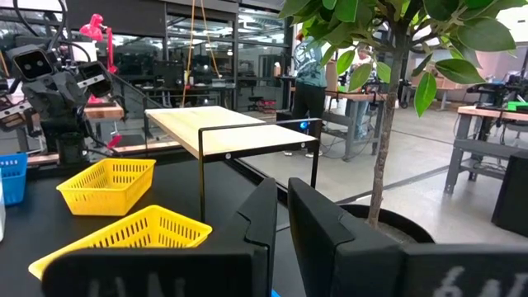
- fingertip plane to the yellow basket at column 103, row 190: 28.5 centimeters
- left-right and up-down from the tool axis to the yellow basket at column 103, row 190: Left by 26.8 centimeters; down by 16.2 centimeters
